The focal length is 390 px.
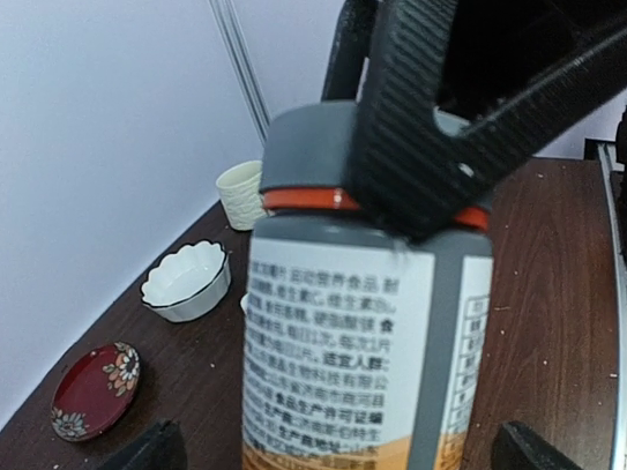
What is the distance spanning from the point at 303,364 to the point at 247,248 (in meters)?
0.56

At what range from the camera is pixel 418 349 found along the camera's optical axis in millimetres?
59

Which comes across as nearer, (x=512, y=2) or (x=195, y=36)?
(x=512, y=2)

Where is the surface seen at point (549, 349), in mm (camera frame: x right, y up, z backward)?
(220, -107, -308)

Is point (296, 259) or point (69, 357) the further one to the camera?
point (69, 357)

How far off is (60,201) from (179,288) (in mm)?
261

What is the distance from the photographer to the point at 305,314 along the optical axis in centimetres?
6.2

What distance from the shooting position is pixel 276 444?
0.06 m

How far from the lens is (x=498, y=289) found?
1.277ft

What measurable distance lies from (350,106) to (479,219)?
0.097 ft

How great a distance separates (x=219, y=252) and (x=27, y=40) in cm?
48.4

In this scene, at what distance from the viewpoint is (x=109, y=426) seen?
0.37 metres

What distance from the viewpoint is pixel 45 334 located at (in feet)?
1.71

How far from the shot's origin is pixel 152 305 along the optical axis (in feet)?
1.57

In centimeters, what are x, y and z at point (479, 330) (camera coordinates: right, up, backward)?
(3.1, -1.8, -6.6)

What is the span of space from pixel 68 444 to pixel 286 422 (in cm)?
49.0

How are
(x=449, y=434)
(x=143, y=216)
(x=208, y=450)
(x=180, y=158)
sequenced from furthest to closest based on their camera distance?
(x=180, y=158) → (x=143, y=216) → (x=208, y=450) → (x=449, y=434)

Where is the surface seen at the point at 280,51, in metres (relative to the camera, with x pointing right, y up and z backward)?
(-0.078, 0.407, -0.799)

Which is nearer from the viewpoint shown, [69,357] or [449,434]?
[449,434]

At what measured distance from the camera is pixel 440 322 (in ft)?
0.20

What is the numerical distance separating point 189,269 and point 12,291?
30.1 centimetres

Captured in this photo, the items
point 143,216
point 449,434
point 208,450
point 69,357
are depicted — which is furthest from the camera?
point 143,216

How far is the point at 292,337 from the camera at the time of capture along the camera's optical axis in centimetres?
6.3
